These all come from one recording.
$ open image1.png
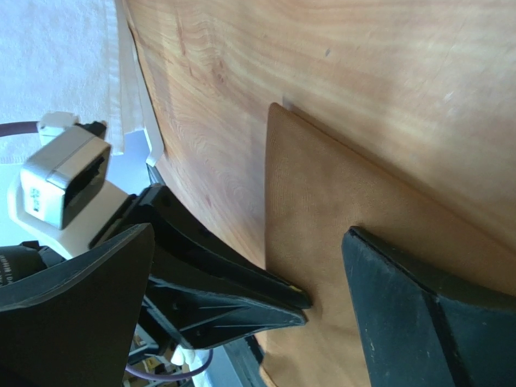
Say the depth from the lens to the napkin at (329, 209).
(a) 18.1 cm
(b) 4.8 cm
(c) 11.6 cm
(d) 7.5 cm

(a)

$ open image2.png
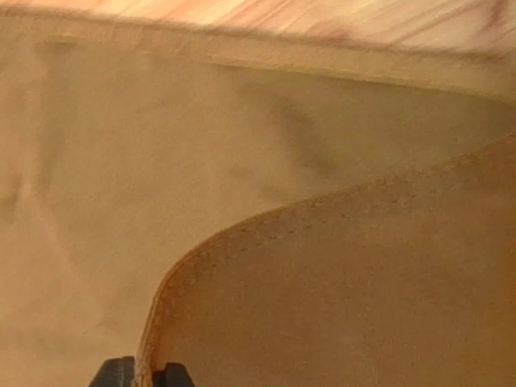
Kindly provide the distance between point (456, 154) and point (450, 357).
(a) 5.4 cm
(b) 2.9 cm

(a)

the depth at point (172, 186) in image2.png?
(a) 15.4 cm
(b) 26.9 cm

(b)

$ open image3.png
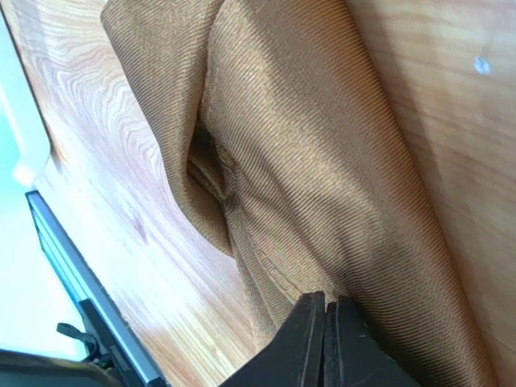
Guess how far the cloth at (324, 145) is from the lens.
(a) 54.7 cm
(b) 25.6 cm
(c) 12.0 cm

(c)

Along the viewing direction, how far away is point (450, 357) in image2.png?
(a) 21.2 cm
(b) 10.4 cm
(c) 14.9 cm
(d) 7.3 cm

(a)

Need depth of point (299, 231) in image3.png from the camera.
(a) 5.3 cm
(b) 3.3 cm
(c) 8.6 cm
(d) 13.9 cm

(d)

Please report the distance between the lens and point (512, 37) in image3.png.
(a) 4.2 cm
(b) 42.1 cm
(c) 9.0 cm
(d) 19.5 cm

(c)

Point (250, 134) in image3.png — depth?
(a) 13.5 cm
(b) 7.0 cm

(a)

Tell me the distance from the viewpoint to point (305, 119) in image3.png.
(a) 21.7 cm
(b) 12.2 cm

(b)

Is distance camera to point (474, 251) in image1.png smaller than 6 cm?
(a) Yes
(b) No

(b)

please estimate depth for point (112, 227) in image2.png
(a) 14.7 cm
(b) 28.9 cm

(b)

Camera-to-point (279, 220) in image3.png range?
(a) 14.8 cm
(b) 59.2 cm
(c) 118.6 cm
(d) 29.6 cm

(a)

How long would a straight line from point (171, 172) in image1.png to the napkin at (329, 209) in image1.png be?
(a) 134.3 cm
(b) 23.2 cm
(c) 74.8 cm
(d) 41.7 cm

(d)

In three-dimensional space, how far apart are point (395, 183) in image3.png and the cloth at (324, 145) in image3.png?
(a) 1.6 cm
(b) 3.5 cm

(a)

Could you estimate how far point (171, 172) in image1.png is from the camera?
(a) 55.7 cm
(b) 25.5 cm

(a)

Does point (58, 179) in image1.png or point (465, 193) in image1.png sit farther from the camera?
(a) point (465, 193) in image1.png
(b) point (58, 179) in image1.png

(b)

